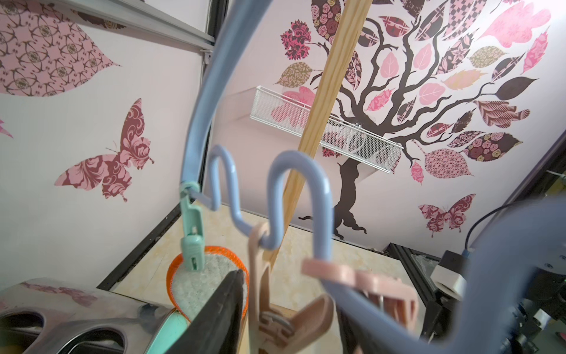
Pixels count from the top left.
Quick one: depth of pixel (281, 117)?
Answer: Around 61.6 centimeters.
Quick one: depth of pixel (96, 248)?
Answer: Around 34.9 centimeters.
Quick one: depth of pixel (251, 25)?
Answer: Around 7.9 centimeters.
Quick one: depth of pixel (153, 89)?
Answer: Around 39.2 centimeters.
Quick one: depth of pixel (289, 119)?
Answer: Around 61.5 centimeters.
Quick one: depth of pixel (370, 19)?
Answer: Around 50.6 centimeters.
